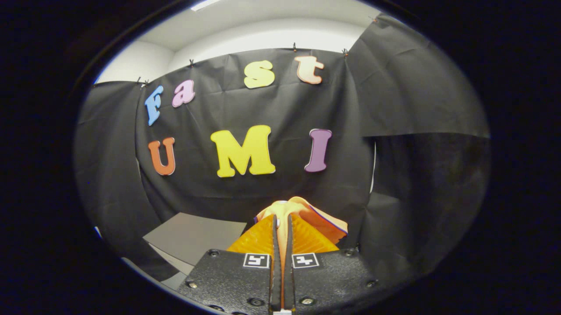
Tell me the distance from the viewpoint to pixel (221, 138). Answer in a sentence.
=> The distance from the camera to pixel (221, 138) is 77 cm.
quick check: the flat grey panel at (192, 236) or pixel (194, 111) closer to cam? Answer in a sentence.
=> From the camera's viewpoint, the closer of the flat grey panel at (192, 236) and pixel (194, 111) is the flat grey panel at (192, 236).
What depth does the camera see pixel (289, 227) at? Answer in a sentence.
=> From the lens, pixel (289, 227) is about 11 cm away.
